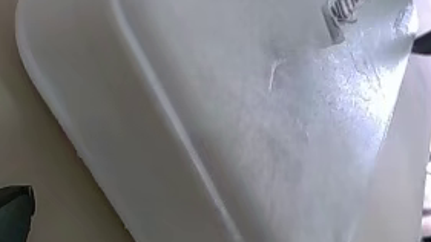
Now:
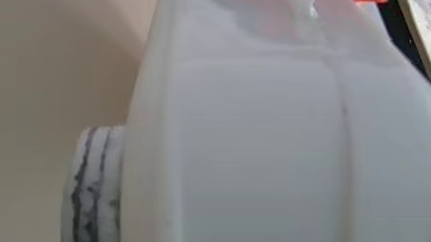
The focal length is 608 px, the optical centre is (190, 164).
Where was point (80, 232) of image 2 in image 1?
moved
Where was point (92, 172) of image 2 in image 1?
moved
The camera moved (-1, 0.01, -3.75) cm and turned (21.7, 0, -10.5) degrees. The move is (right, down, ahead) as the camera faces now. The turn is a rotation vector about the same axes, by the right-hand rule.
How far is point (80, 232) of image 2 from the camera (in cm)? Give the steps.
Match in image 1: it moved, so can't triangulate
Depth by eye: about 5.9 cm
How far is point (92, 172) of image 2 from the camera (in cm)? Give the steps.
Match in image 1: it moved, so can't triangulate
Depth by eye: about 6.0 cm
